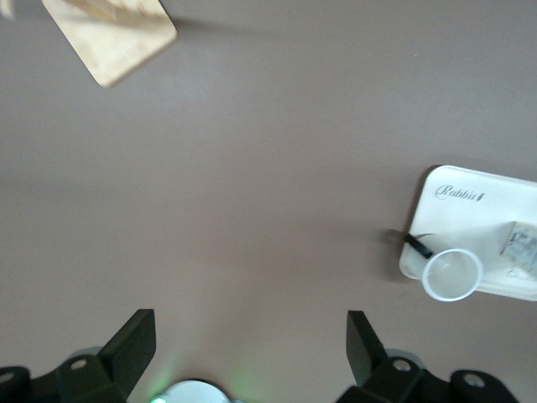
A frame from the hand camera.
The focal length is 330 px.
- Please work out how wide the cup @ (448, 269) is.
- 4.8in
- How far is the cup @ (448, 269) from me, looking through this camera?
- 24.5in
